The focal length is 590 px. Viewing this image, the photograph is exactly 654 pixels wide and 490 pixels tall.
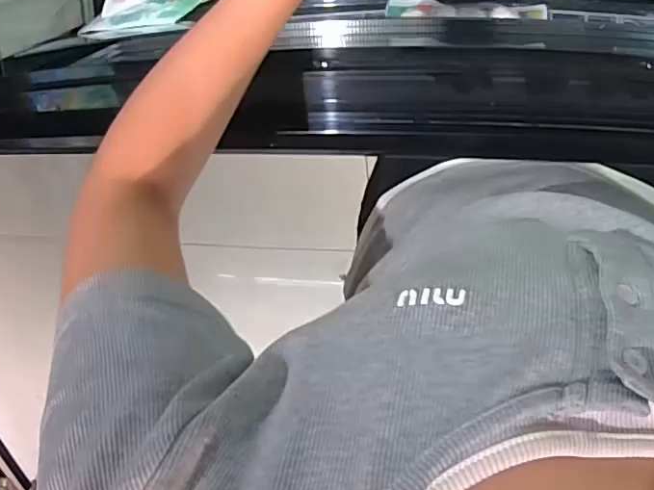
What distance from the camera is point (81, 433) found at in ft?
0.651

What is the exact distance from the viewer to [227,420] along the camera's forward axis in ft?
0.635

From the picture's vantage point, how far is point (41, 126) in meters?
1.543

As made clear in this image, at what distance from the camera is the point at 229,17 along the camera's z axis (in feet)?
1.152

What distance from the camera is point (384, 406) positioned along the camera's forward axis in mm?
186

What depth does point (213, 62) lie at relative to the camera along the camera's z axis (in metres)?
0.342

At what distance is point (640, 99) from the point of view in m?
0.351

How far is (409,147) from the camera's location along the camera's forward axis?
0.507m
